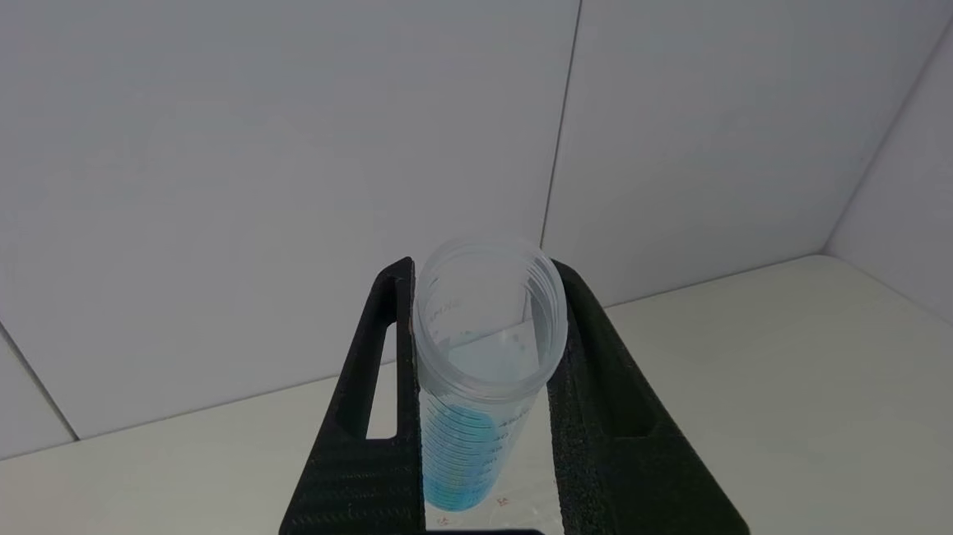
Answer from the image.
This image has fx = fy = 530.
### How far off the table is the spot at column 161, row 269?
0.148m

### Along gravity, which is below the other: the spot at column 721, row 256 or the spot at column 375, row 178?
The spot at column 721, row 256

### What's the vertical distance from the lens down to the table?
0.365m

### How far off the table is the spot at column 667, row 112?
0.207m

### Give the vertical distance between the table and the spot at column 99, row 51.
0.287m

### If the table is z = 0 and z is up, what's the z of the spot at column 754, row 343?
0.000m

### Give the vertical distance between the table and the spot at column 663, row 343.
0.000m

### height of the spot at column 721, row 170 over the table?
0.143m

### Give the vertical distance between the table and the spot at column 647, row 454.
0.301m

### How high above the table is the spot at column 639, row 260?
0.057m

